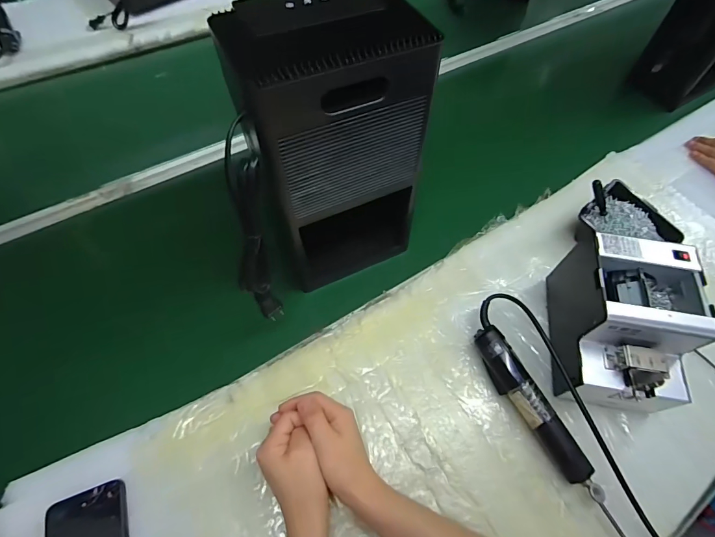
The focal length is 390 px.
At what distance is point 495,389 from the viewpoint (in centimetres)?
50.7

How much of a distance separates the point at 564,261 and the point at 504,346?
0.521ft

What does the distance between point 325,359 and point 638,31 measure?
1321 millimetres

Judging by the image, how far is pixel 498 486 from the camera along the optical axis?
45.7 centimetres

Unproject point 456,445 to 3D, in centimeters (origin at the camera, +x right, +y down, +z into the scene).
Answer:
(12.5, 21.9, 47.9)

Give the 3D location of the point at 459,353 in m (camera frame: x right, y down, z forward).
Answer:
(0.145, 0.119, 0.538)

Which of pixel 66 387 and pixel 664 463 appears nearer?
pixel 664 463

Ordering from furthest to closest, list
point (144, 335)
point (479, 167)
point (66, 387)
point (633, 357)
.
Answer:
point (479, 167) → point (144, 335) → point (66, 387) → point (633, 357)

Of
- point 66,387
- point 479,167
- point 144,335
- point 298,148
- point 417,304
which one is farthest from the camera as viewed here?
point 479,167

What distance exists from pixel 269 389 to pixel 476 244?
38.3 centimetres

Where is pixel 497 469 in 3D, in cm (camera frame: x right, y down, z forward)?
(17.1, 24.3, 46.5)

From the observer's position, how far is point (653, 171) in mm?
726

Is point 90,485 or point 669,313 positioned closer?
point 669,313

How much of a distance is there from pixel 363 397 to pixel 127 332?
17.78 inches

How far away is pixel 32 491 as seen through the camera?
17.65 inches

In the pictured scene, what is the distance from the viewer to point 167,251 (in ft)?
2.398

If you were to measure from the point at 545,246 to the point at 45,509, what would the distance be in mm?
752

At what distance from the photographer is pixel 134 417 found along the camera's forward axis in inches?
27.09

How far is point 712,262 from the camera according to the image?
602mm

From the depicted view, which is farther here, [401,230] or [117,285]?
[117,285]

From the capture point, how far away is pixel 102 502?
1.459 feet

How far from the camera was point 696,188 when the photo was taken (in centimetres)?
68.5

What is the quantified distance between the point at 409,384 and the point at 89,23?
3.724 ft
